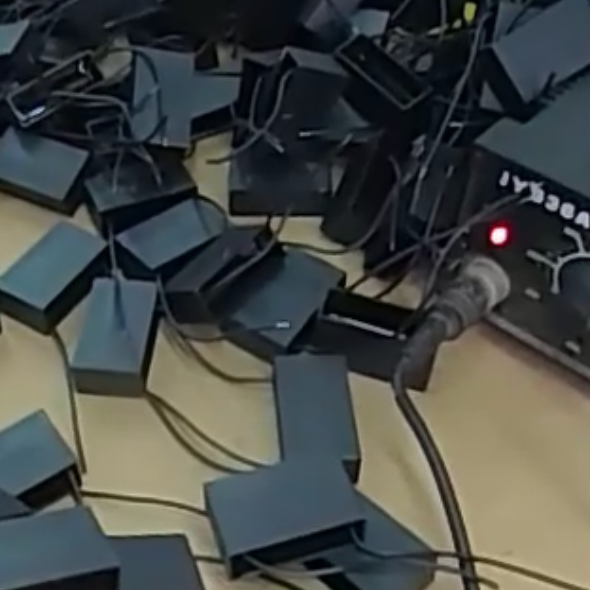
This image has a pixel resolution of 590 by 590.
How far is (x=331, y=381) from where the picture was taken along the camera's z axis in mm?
417

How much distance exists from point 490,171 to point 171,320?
0.145 metres

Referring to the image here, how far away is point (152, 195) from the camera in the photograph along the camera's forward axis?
0.480 m

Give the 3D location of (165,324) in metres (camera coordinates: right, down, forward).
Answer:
(-0.055, 0.012, 0.454)

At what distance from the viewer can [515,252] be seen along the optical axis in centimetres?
42.3

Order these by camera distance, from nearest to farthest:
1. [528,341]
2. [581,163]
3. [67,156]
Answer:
1. [581,163]
2. [528,341]
3. [67,156]

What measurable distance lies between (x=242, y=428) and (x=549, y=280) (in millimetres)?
129

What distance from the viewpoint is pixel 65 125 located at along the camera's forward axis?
1.639 feet

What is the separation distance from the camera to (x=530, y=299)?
0.432 m

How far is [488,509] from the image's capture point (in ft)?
1.321

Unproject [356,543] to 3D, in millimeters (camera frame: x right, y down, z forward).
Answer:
(19, 82, 372)

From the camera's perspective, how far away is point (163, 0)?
21.41 inches

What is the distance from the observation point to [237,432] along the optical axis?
1.378 feet

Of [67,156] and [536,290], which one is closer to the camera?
[536,290]

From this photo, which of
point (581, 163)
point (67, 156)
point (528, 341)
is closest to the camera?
point (581, 163)

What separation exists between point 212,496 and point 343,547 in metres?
0.047

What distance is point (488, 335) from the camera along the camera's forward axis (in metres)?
0.455

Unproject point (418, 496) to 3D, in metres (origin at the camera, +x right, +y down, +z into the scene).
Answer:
(0.045, 0.073, 0.413)

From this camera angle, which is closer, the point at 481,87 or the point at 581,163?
the point at 581,163

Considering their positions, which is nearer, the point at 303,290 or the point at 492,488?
the point at 492,488

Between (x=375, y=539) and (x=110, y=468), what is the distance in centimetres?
10.4

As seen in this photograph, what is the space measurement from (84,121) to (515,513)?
0.841ft

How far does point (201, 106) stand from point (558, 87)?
6.87 inches
